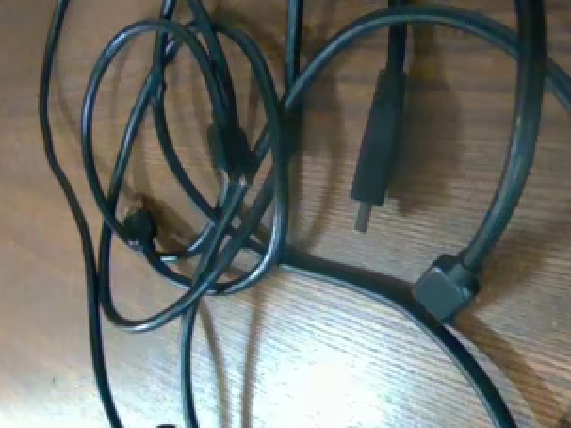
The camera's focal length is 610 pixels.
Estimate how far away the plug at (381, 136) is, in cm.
20.7
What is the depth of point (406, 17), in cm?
18.8
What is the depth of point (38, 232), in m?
0.448
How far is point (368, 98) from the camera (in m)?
0.213
